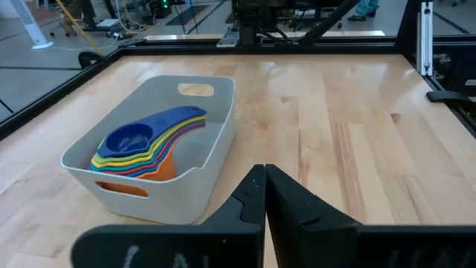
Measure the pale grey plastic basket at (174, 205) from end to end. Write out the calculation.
Actual span ≈ 21.1 cm
Opposite edges: (106, 207), (234, 94)
Apparent span = √((234 - 106)² + (207 - 94)²) = 171 px
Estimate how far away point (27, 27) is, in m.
3.960
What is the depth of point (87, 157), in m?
0.253
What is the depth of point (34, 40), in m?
4.068
